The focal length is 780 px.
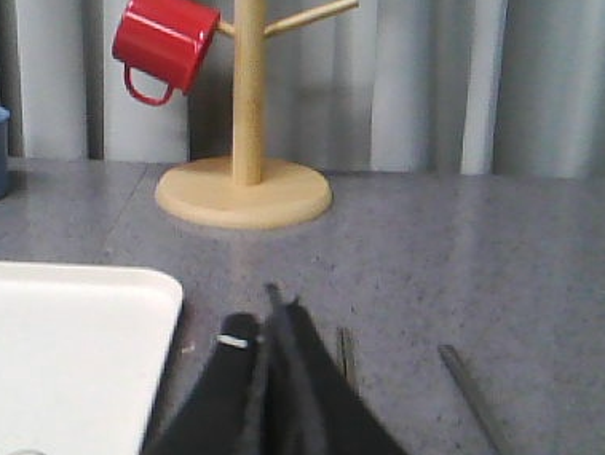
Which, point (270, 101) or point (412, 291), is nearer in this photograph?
point (412, 291)

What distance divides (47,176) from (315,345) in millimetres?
640

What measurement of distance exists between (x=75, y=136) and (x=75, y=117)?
1.9 centimetres

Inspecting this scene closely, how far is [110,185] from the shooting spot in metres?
0.682

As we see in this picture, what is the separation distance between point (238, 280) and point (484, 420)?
19.1 cm

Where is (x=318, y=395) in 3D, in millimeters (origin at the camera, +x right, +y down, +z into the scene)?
(2, 18, 90)

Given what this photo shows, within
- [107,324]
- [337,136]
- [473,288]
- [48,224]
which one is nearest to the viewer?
[107,324]

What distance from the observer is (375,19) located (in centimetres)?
69.9

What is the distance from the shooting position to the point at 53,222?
1.966ft

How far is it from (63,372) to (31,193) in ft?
0.943

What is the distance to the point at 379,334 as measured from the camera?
46.8 centimetres

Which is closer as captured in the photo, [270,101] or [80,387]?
[80,387]

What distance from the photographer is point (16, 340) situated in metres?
0.434

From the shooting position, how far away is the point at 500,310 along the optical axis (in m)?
0.502

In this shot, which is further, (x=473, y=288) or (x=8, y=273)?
(x=473, y=288)

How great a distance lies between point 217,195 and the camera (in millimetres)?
636

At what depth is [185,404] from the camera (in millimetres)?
88

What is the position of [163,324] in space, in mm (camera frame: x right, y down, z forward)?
(-81, 56, 458)

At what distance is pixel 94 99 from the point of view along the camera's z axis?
746mm

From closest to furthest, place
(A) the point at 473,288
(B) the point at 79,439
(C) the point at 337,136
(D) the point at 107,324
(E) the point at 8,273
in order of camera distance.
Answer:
(B) the point at 79,439, (D) the point at 107,324, (E) the point at 8,273, (A) the point at 473,288, (C) the point at 337,136

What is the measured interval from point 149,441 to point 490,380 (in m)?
0.180

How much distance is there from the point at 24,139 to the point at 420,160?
1.246ft

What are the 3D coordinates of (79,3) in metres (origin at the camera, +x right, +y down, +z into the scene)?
(-0.208, -0.207, 0.707)
